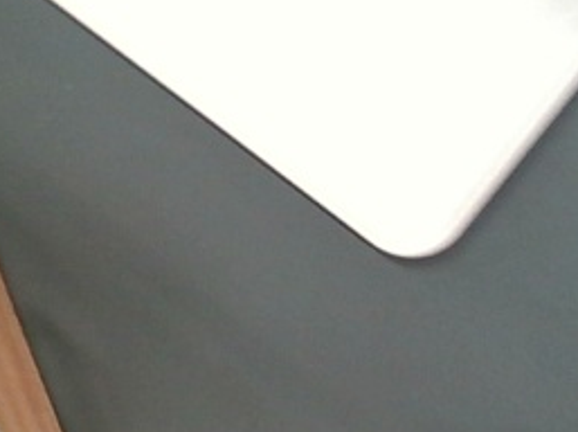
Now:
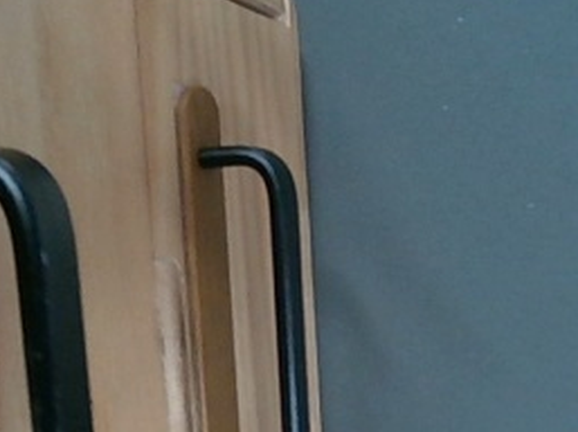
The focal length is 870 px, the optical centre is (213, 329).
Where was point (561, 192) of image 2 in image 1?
[139, 202]
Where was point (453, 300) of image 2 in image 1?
[104, 296]
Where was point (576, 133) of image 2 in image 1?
[134, 163]
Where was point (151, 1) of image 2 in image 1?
out of view
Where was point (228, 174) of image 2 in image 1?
out of view
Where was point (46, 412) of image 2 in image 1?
out of view
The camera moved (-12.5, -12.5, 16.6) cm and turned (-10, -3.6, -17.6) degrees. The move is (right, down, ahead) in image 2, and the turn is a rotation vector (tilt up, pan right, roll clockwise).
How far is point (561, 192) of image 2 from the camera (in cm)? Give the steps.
Match in image 1: (139, 202)
Lens distortion: small
With the camera's turn undone = (139, 202) rotated by (10, 3.6, 17.6) degrees = (258, 35)
Shift in x = 258 - 561 = -303 px
Pixels from centre = 258 - 213 = 45 px
Depth = (focal length × move right - pixels from centre × move ahead) / shift = (870 × (-12.5) - 45 × 16.6) / (-303) = (-10875 - 747) / (-303) = -11622 / (-303) = 38.4 cm
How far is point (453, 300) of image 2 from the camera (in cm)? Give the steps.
Match in image 1: (104, 296)
Lens distortion: small
With the camera's turn undone = (104, 296) rotated by (10, 3.6, 17.6) degrees = (195, 120)
Shift in x = 195 - 453 = -258 px
Pixels from centre = 195 - 213 = -18 px
Depth = (focal length × move right - pixels from centre × move ahead) / shift = (870 × (-12.5) - (-18) × 16.6) / (-258) = (-10875 - (-298.8)) / (-258) = -10576.2 / (-258) = 41.0 cm
